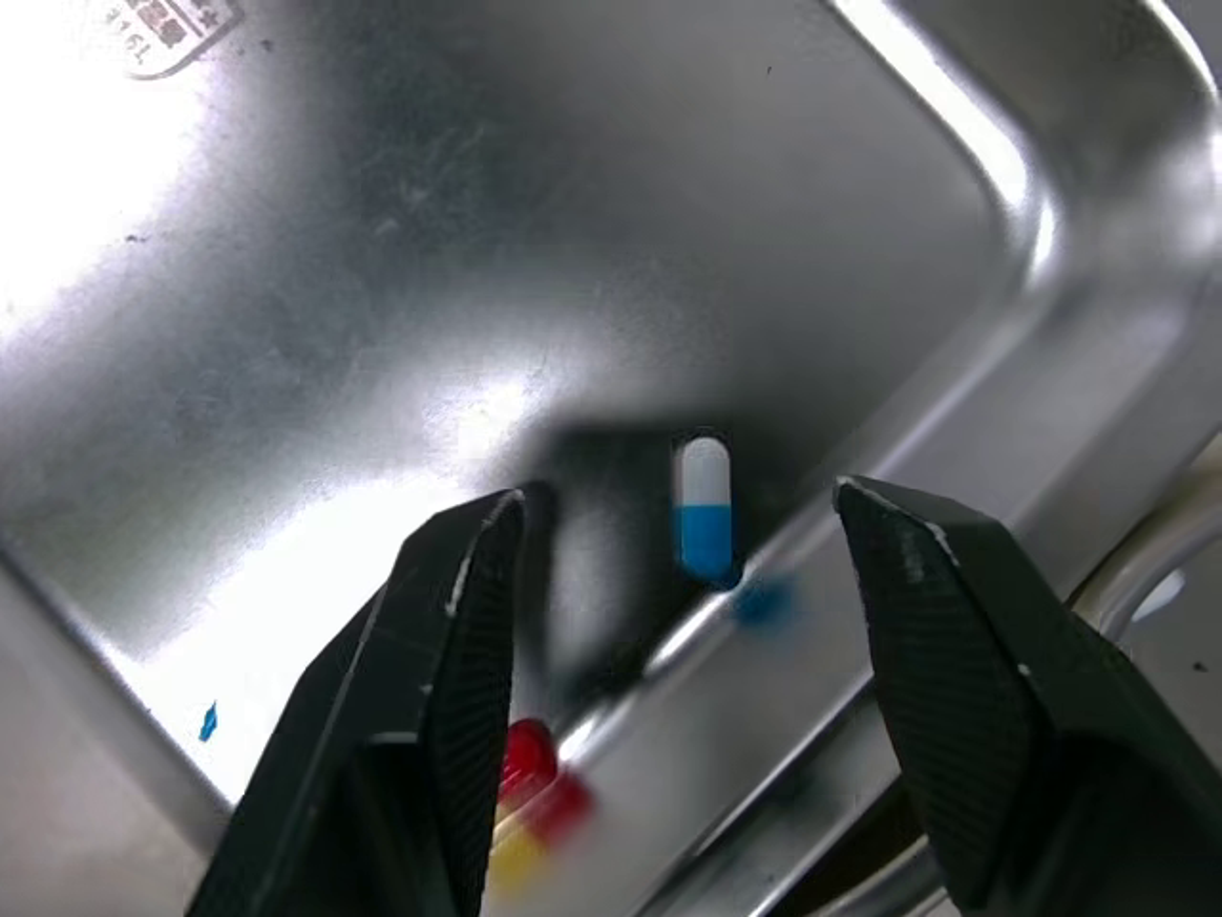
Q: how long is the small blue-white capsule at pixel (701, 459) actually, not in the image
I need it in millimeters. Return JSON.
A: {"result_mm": 21}
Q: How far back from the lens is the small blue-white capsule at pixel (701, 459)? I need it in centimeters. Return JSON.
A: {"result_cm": 11.2}
